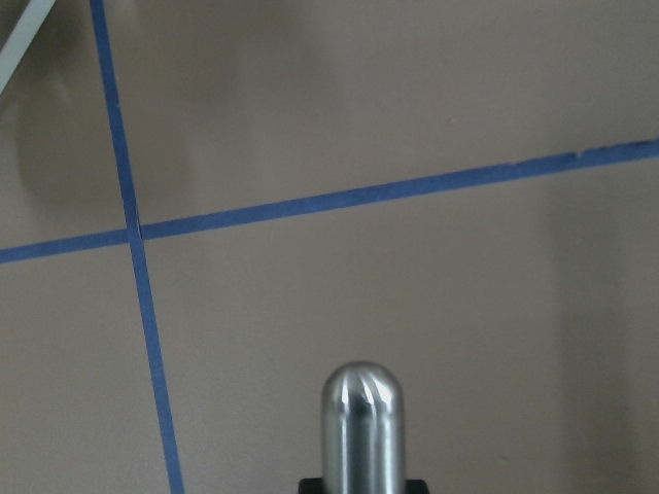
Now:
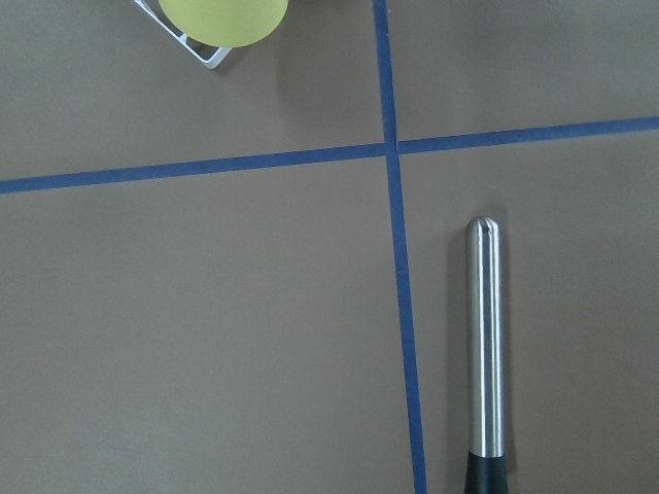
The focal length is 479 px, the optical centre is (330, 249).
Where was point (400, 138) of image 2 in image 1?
[142, 221]
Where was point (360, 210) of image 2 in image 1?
[109, 305]
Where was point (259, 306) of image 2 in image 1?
[24, 408]
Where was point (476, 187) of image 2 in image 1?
[229, 275]
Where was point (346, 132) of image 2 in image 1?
[87, 218]
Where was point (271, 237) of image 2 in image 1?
[27, 335]
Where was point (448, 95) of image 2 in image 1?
[189, 167]
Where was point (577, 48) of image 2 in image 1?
[335, 95]
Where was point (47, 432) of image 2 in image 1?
out of view
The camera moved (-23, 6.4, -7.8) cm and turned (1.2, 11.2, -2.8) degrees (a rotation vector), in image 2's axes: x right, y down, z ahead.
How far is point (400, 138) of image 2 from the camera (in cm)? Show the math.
Match in image 1: (142, 221)
Lens distortion: small
Without the rotation = (142, 221) rotated by (-1.2, -11.2, 2.8) degrees = (25, 216)
Disparity in x = 25 - 400 = -375 px
Pixels from centre = 25 - 330 = -305 px
Depth = (focal length * move right - pixels from centre * move ahead) / disparity = (479 * (-23) - (-305) * (-7.8)) / (-375) = (-11017 - 2379) / (-375) = -13396 / (-375) = 35.7 cm
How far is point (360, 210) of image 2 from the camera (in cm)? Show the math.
Match in image 1: (109, 305)
Lens distortion: small
Without the rotation = (109, 305) rotated by (-1.2, -11.2, 2.8) degrees = (-22, 308)
Disparity in x = -22 - 360 = -382 px
Pixels from centre = -22 - 330 = -352 px
Depth = (focal length * move right - pixels from centre * move ahead) / disparity = (479 * (-23) - (-352) * (-7.8)) / (-382) = (-11017 - 2745.6) / (-382) = -13762.6 / (-382) = 36.0 cm
